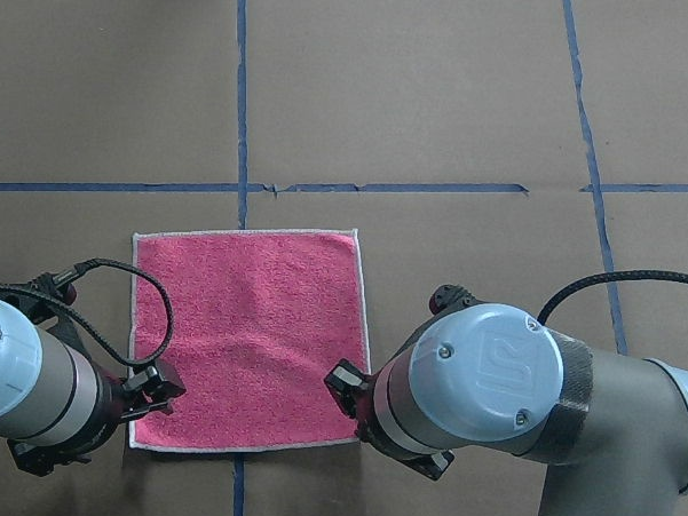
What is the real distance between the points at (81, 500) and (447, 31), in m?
0.684
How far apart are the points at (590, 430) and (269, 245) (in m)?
0.463
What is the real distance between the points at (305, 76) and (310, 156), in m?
0.106
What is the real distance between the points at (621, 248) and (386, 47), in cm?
35.9
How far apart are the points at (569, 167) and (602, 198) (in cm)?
5.0
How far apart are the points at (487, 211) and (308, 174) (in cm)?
20.3
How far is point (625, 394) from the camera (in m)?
0.466
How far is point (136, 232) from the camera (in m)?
0.878
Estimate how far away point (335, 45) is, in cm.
97.1
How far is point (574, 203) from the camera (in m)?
0.894
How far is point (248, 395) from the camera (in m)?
0.812
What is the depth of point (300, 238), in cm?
87.6
